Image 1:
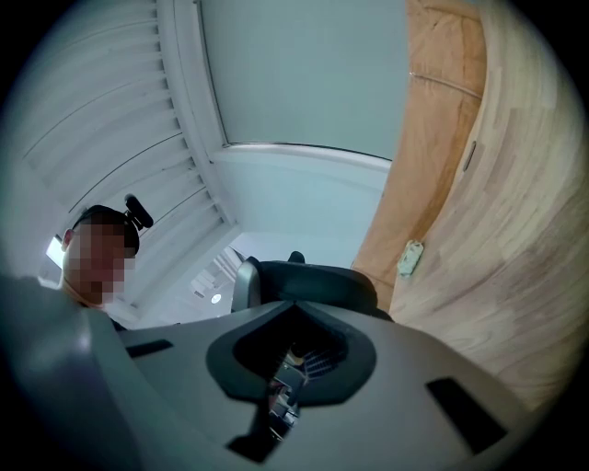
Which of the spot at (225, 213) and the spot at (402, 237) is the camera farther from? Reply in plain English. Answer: The spot at (225, 213).
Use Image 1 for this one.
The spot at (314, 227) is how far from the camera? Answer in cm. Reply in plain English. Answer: It's roughly 112.6 centimeters from the lens.
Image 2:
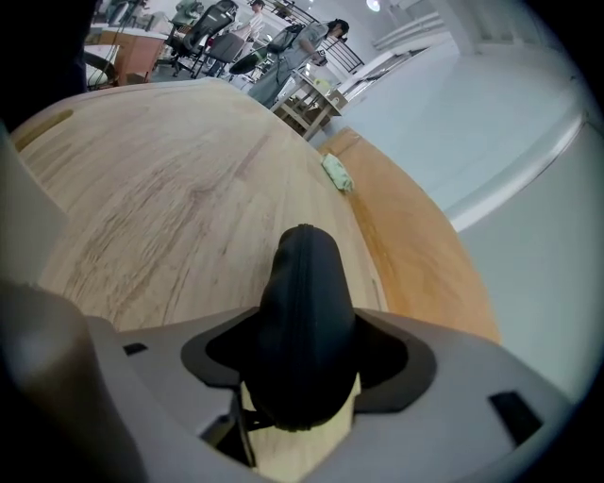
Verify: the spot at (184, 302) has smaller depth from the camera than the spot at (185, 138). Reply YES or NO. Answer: YES
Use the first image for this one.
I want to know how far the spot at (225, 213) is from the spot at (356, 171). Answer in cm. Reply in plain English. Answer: I'd say 175.5 centimeters.
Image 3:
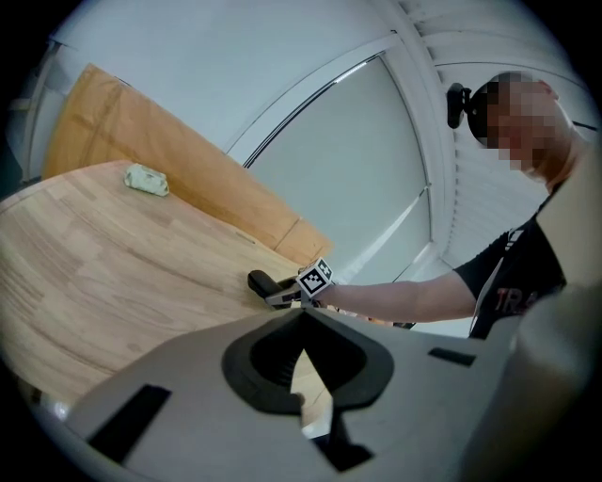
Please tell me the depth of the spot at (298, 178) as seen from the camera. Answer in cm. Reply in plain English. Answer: Estimated at 92.2 centimeters.
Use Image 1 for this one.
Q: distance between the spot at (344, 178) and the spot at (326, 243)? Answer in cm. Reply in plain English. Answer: They're about 60.4 centimeters apart.
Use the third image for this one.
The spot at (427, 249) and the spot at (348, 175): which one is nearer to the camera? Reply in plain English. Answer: The spot at (348, 175) is in front.
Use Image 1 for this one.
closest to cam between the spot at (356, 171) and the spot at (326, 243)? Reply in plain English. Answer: The spot at (356, 171) is in front.
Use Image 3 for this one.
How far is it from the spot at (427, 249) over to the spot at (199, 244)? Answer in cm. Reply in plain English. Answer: Just about 410.8 centimeters.
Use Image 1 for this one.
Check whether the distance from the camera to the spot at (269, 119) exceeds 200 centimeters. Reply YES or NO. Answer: NO
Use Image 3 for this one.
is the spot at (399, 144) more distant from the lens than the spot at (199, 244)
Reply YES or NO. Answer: YES
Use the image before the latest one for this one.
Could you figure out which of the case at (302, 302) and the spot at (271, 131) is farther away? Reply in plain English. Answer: Farther: the spot at (271, 131)
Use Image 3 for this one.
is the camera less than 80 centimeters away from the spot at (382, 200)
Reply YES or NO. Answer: NO
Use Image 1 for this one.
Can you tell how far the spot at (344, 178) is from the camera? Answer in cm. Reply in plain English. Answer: 69.6 centimeters from the camera.
